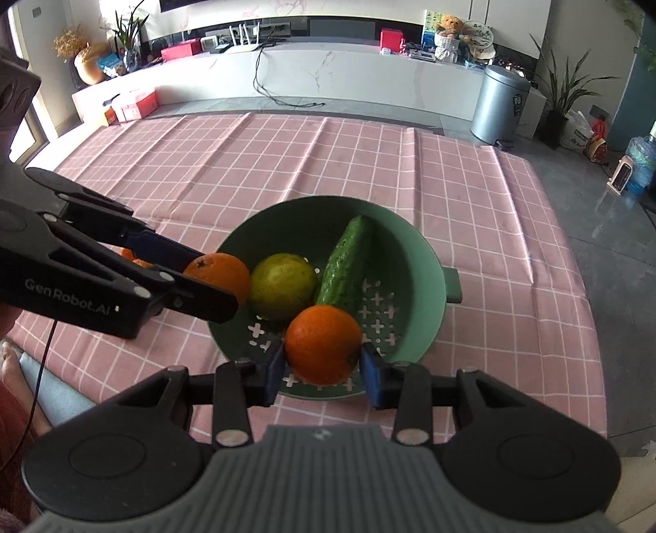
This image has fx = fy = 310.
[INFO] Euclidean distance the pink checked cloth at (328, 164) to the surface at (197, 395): 17.3 in
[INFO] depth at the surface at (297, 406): 10.1 in
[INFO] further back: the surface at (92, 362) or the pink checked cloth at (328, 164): the pink checked cloth at (328, 164)
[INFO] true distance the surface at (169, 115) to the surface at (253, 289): 73.5 in
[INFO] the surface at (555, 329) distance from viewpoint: 11.4 in
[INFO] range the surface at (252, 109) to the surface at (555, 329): 67.1 in
